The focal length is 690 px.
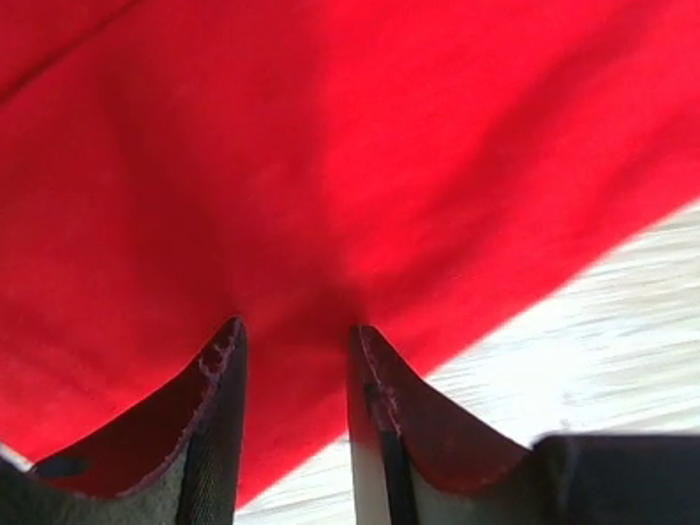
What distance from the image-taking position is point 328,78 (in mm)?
127

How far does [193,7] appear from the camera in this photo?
11.3 cm

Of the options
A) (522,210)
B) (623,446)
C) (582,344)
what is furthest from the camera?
(582,344)

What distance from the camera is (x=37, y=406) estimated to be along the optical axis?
14.3 cm

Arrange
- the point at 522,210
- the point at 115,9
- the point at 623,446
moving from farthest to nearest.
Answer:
the point at 522,210
the point at 115,9
the point at 623,446

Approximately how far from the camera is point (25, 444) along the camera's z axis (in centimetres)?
14.8

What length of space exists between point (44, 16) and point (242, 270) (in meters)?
0.06

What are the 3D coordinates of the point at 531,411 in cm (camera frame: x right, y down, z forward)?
(5.4, 4.5, 21.2)

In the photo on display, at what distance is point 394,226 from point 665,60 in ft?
0.22

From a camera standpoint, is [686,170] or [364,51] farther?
[686,170]

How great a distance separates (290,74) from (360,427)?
0.06 meters

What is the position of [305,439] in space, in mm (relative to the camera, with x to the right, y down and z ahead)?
(-11, 44, 173)

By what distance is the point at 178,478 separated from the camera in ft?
0.23

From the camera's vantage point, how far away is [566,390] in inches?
8.34

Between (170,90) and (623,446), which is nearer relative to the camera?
(623,446)

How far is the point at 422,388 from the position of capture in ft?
0.34

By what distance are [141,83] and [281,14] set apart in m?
0.03

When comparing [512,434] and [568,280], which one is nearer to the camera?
[568,280]

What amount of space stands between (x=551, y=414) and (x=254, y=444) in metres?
0.10

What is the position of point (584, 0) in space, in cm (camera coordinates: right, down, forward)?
(4.5, -5.1, 13.5)

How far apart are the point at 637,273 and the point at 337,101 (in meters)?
0.11

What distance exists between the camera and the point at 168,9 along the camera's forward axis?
0.11 meters

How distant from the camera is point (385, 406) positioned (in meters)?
0.10
